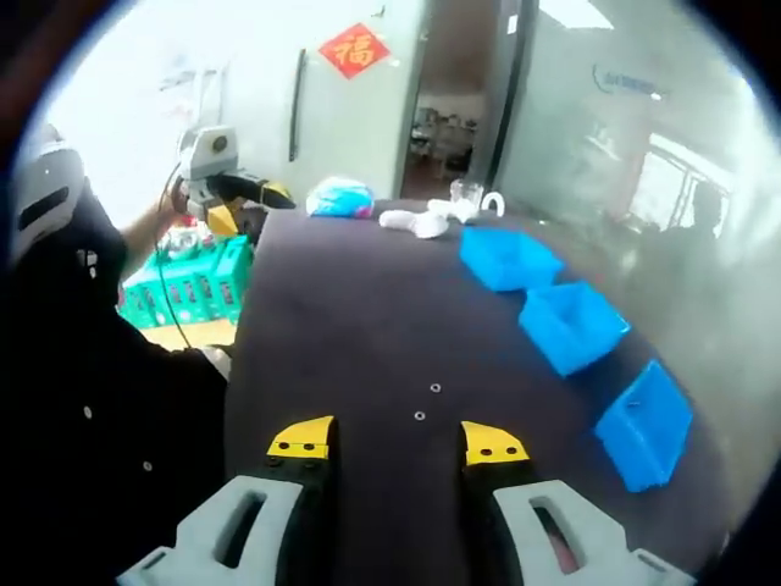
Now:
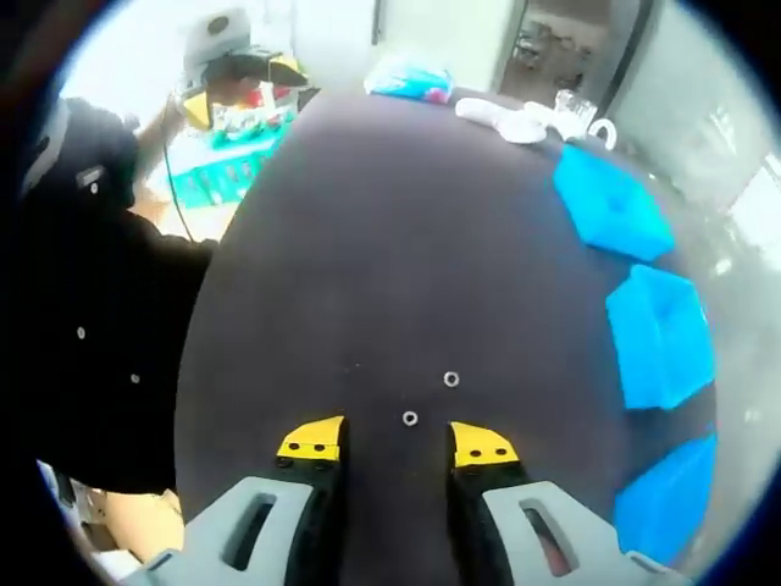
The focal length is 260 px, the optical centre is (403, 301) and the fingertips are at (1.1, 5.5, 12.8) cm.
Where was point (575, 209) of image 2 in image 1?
[480, 271]
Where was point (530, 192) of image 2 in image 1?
[445, 270]
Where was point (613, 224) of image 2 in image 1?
[511, 270]
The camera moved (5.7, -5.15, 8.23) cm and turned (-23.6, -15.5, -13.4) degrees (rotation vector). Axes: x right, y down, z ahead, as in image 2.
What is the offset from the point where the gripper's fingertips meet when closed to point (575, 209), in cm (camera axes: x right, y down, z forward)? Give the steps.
Match in image 1: (480, 271)
Lens distortion: too large to triangulate
Depth by eye: about 22.8 cm
Right of the camera: about 19.0 cm
Down from the camera: about -10.2 cm
Offset = (right, down, depth) - fingertips = (19.0, -10.2, 22.8) - (1.1, 5.5, 12.8) = (17.9, -15.7, 10.0) cm
If I closed now, would that point be between the fingertips? no
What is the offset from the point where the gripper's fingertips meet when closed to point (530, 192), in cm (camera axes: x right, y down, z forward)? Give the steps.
Match in image 1: (445, 270)
Lens distortion: too large to triangulate
Depth by eye: about 24.5 cm
Right of the camera: about 14.0 cm
Down from the camera: about -12.2 cm
Offset = (right, down, depth) - fingertips = (14.0, -12.2, 24.5) - (1.1, 5.5, 12.8) = (12.9, -17.7, 11.7) cm
If I closed now, would that point be between the fingertips? no
